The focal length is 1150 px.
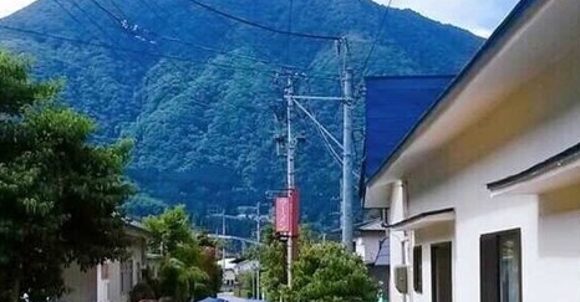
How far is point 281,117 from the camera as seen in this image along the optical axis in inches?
1809

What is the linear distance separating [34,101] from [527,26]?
14912 mm

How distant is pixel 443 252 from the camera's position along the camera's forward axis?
13429mm

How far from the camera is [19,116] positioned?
19433 millimetres

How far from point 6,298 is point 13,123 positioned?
3.04 m

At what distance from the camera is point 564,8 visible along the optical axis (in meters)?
5.50

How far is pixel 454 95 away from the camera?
8401mm

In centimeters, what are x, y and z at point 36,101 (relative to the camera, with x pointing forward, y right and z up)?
(1970, -436, 86)

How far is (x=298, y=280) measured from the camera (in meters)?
23.9

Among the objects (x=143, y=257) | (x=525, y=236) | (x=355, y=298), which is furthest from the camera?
(x=143, y=257)

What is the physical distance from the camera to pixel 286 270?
3268cm

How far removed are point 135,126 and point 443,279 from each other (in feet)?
209

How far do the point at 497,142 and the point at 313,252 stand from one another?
15.2 m

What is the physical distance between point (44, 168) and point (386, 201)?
613 centimetres

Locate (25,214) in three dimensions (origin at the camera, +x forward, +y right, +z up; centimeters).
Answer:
(1780, -413, -99)

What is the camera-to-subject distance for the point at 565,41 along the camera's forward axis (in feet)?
21.3

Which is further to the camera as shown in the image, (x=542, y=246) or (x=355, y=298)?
(x=355, y=298)

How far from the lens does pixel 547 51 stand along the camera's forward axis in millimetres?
6754

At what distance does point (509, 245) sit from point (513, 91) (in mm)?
1462

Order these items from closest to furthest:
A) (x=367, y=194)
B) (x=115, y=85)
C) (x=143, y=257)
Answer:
(x=367, y=194), (x=143, y=257), (x=115, y=85)

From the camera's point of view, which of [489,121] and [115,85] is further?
[115,85]

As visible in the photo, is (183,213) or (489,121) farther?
(183,213)

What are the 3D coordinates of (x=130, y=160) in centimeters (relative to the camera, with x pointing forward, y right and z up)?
(2170, -302, -19)
